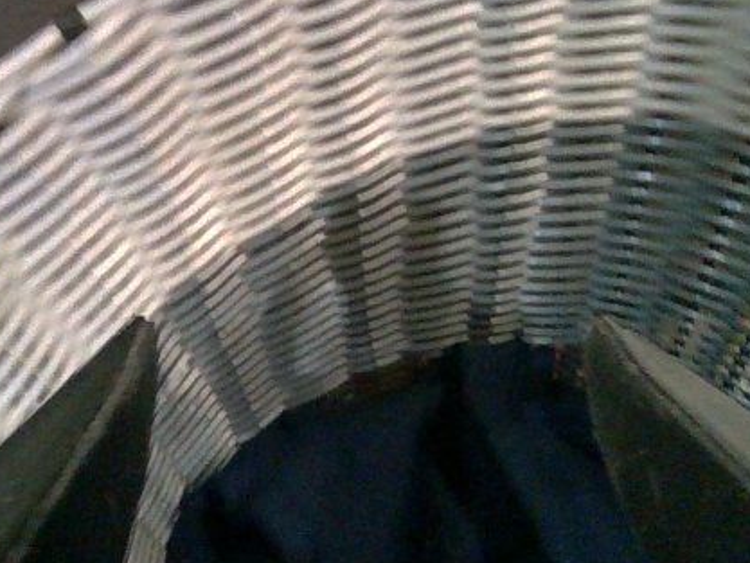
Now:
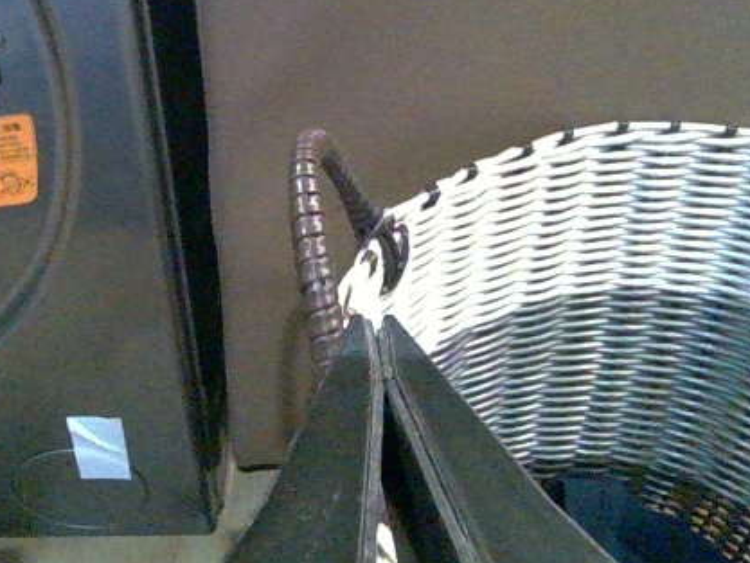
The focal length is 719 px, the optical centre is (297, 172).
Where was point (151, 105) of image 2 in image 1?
out of view
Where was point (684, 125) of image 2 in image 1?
out of view
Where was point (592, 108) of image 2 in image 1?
out of view
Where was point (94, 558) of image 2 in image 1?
out of view
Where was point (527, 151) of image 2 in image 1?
out of view
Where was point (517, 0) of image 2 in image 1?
out of view
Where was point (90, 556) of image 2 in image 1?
out of view
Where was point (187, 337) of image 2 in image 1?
out of view
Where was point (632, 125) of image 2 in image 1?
out of view
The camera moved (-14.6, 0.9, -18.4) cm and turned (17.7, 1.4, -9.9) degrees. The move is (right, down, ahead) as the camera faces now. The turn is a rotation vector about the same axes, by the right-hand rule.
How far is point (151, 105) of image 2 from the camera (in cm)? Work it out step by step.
In image 1: out of view, so can't triangulate
Depth ≈ 40.6 cm
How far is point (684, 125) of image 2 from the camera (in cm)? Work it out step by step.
In image 1: out of view, so can't triangulate
Depth ≈ 42.0 cm
